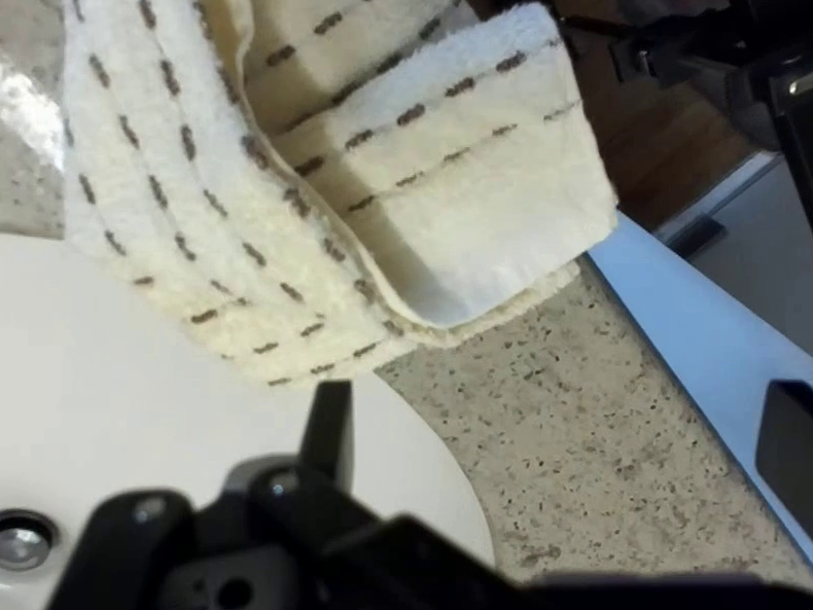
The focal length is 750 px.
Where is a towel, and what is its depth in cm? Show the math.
Pixel: (435, 180)
Endpoints: (65, 168), (602, 168)
Span in the image = 602 - 65 = 537 px
Real span ≈ 17.6 cm
Depth = focal length × real span / span in the image = 750 × 17.6 / 537 = 24.6 cm
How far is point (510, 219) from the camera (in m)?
0.267
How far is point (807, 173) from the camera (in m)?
0.368
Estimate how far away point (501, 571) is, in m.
0.390
